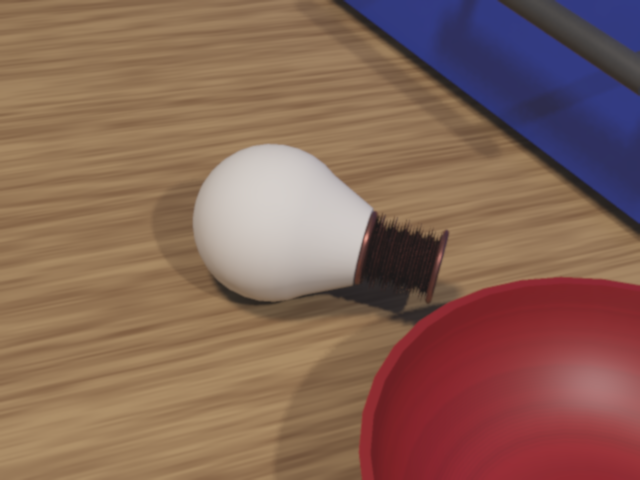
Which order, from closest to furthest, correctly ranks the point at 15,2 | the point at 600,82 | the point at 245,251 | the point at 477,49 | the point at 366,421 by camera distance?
the point at 366,421 < the point at 245,251 < the point at 600,82 < the point at 477,49 < the point at 15,2

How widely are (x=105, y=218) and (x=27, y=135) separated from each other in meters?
0.057

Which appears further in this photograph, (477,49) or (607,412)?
(477,49)

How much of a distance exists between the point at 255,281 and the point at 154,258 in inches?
2.01

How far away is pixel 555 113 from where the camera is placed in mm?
446

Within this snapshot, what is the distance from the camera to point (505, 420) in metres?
0.343

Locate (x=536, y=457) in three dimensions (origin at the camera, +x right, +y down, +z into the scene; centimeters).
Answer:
(6.5, 6.5, 34.0)

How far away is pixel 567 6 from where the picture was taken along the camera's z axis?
42.4cm

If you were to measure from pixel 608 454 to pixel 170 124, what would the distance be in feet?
0.702

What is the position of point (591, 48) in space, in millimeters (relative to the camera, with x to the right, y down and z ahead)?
(90, -63, 376)

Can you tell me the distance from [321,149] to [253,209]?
110 millimetres

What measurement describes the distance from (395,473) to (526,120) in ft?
0.655

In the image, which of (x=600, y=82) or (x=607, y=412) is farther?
(x=600, y=82)

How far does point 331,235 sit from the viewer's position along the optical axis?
0.354 m

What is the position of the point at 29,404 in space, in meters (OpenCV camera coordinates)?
(-0.086, 0.049, 0.336)

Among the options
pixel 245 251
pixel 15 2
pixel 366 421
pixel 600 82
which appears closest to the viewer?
pixel 366 421

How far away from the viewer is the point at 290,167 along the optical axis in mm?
356

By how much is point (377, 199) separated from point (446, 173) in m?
0.036

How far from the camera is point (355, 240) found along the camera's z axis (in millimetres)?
357

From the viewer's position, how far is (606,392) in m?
0.352

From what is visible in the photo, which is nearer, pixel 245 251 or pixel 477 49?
pixel 245 251

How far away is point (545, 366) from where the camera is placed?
0.351 meters

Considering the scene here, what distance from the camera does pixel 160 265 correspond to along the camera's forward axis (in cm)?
38.9
